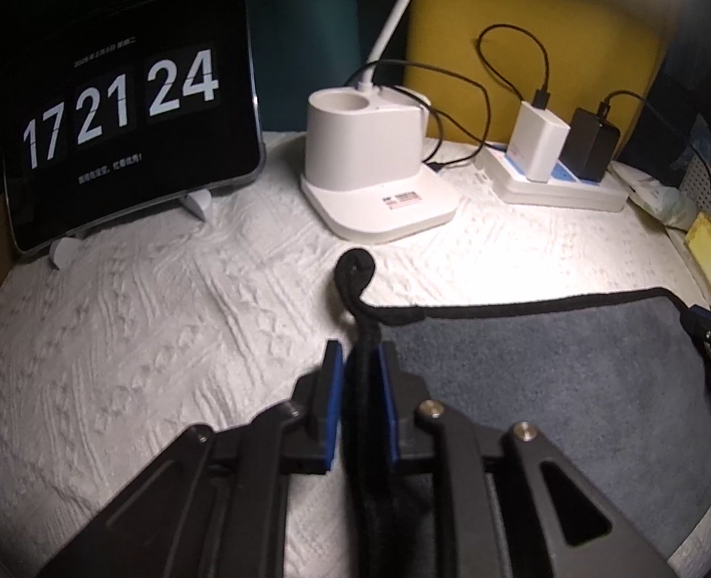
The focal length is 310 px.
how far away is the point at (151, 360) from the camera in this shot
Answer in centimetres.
12.7 centimetres
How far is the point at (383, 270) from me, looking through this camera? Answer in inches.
6.8 inches
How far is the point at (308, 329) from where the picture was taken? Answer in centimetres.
14.7 centimetres
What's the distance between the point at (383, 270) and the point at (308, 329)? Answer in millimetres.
56 millimetres
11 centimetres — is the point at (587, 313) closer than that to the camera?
no
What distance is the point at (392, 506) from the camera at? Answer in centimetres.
9.6 centimetres
